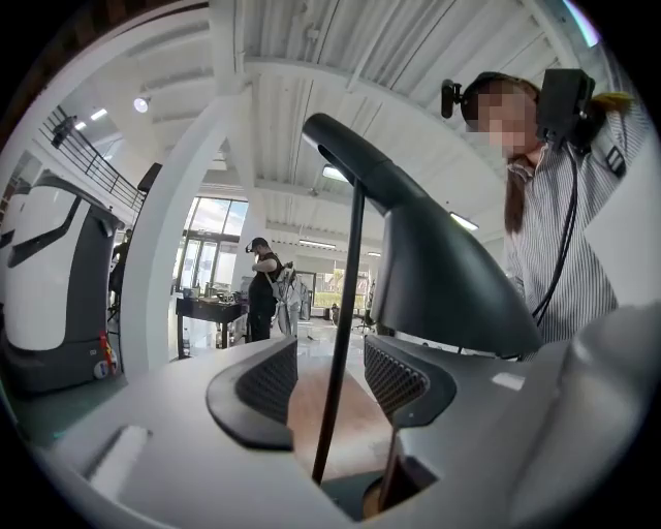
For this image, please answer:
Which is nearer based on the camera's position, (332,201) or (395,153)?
(395,153)

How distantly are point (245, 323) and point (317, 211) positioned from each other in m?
2.755

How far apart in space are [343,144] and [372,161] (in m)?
0.040

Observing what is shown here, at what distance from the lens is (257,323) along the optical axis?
4.924 feet

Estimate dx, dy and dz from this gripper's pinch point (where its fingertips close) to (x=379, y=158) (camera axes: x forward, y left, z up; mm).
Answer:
(14, -38, 149)

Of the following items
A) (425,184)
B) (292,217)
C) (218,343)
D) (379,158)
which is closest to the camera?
(379,158)

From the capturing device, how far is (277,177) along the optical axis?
2.430m

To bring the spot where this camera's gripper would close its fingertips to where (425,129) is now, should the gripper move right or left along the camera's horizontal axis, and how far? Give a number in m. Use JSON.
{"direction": "right", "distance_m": 1.120}

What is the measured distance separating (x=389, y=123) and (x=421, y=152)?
25.63 inches

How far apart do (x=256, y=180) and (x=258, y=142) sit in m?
0.795

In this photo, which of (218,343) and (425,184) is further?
(425,184)

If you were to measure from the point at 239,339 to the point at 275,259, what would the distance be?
122.7 cm

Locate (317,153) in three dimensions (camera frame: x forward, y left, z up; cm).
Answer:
(192.4, 17.1, 153.7)

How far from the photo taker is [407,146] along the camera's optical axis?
1631 mm

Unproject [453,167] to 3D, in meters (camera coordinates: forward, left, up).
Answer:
(1.780, -1.890, 1.446)

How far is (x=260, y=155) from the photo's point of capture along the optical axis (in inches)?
76.55

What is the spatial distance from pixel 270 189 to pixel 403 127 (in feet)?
7.229

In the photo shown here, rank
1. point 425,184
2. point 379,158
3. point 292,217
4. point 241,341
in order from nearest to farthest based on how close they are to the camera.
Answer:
1. point 379,158
2. point 241,341
3. point 425,184
4. point 292,217

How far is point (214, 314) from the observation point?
1094 millimetres

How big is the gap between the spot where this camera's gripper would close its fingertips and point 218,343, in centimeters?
165.7

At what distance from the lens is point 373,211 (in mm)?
3275

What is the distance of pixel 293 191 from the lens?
8.413 ft

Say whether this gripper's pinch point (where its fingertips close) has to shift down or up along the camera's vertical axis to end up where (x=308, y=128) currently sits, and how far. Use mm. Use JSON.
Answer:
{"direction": "up", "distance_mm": 221}

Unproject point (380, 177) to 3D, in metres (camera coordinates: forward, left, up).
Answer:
(0.123, -0.044, 0.075)

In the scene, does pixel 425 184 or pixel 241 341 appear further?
pixel 425 184

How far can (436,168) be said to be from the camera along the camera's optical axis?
1.896 m

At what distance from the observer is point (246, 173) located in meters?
2.011
